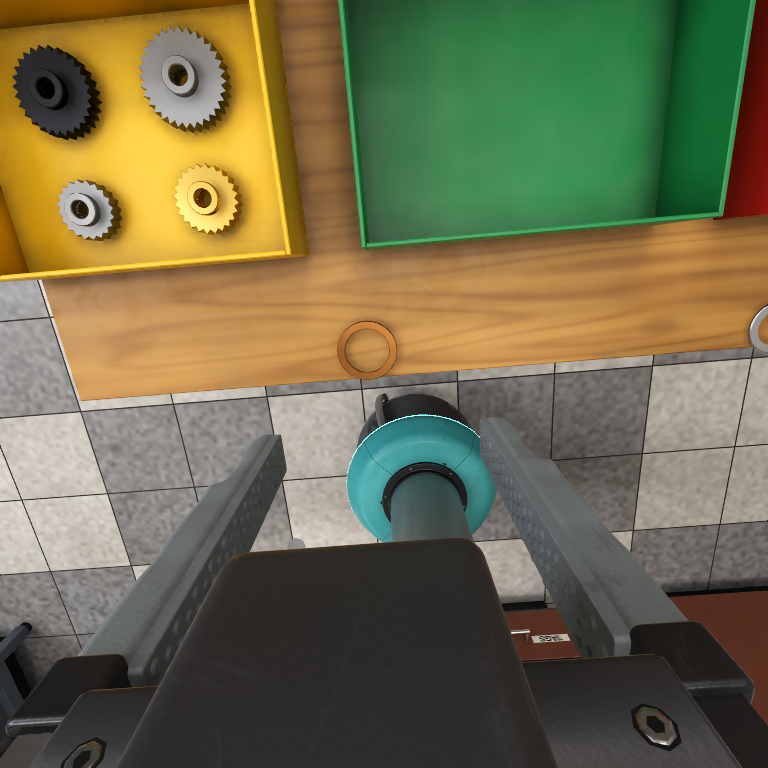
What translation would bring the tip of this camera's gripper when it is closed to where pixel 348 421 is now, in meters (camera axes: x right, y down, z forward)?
(-0.113, 0.095, 1.123)

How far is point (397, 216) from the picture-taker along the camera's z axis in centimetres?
40.9

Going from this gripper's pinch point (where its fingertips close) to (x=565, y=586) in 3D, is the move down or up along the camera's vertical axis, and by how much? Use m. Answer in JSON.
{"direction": "down", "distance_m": 0.019}

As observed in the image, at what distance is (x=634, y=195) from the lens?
0.40 meters

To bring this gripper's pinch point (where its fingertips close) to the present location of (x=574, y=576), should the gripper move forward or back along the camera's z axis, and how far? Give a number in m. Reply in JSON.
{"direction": "back", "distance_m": 0.084}

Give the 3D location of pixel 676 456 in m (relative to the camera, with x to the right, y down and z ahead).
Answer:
(0.967, 0.240, 1.327)

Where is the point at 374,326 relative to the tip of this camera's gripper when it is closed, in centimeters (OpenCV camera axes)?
(-0.9, -8.9, 27.7)

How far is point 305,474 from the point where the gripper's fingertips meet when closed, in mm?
1239

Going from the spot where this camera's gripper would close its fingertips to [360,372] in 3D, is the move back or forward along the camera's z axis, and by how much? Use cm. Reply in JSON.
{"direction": "forward", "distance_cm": 29.2}

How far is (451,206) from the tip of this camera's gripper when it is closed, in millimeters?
322

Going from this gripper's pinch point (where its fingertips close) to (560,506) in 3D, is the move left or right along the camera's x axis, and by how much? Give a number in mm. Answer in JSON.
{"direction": "right", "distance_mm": 46}

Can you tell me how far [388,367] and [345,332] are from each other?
6.3cm

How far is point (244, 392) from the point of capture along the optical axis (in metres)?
1.26

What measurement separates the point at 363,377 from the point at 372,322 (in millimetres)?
64

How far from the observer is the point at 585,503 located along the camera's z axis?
103 millimetres

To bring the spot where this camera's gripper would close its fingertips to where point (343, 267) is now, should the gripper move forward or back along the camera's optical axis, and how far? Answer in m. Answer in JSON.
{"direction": "forward", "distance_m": 0.262}

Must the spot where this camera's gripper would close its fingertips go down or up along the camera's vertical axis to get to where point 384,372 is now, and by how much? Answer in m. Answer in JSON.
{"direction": "up", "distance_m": 0.038}

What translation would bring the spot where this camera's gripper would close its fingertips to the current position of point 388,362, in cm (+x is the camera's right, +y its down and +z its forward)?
(0.6, -5.0, 28.9)

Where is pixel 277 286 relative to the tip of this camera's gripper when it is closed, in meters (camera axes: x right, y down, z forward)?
(-0.114, -0.131, 0.268)

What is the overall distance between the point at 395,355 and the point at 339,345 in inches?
2.52
